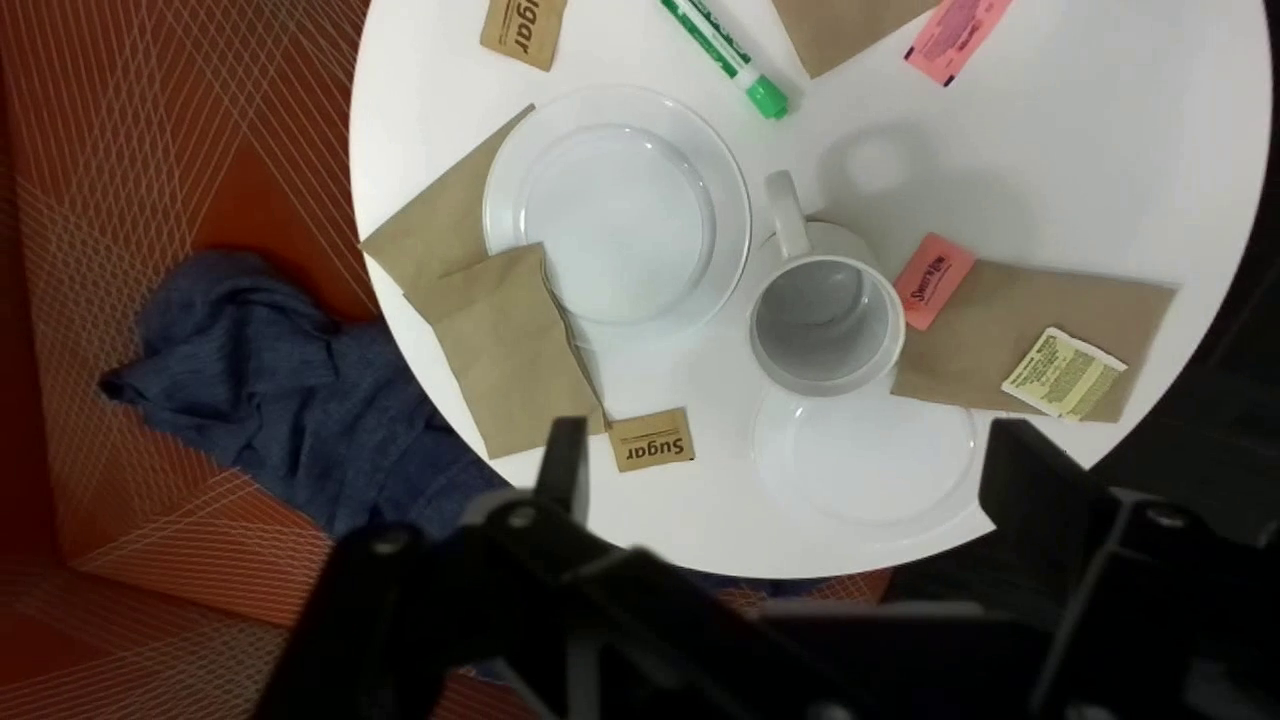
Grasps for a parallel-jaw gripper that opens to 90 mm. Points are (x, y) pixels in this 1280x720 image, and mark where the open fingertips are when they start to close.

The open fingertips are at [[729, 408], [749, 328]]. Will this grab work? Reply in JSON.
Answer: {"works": false, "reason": "finger_hits_object"}

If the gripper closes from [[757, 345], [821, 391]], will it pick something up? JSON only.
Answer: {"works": false, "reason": "finger_hits_object"}

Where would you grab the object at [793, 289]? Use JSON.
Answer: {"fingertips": [[761, 260], [911, 303]]}

